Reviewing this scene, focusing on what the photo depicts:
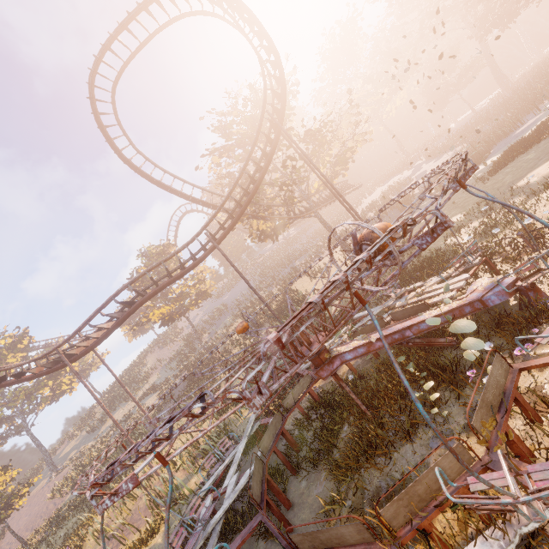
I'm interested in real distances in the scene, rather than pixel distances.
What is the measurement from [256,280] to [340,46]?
1702 inches

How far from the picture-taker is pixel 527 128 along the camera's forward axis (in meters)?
22.3

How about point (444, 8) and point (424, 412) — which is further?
point (444, 8)

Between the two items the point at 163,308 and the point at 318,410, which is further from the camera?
the point at 163,308

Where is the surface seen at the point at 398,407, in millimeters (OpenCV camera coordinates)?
(3030, 3261, 6711)

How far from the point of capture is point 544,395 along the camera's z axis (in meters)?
4.51

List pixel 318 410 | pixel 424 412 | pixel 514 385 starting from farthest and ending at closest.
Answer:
pixel 318 410 > pixel 514 385 > pixel 424 412

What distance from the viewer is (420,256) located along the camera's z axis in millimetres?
13641

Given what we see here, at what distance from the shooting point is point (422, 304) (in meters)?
8.34

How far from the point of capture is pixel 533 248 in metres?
8.38

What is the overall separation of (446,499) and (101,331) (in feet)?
58.1

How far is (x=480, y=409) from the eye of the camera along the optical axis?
13.2 feet

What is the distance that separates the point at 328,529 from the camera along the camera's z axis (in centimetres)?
412

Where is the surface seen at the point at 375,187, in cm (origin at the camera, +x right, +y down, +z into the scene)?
(1954, -1688, 5322)

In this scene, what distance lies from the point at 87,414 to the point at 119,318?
1964 inches

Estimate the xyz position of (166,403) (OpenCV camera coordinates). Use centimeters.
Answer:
(-1166, 1398, 2973)

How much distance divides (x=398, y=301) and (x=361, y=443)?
603 cm

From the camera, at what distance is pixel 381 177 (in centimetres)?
5697

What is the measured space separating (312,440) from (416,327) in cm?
502

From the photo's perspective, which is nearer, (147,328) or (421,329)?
(421,329)

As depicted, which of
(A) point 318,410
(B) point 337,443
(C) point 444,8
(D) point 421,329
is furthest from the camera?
(C) point 444,8

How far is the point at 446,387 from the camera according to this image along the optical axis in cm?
626

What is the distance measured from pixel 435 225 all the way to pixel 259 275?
49.8 m
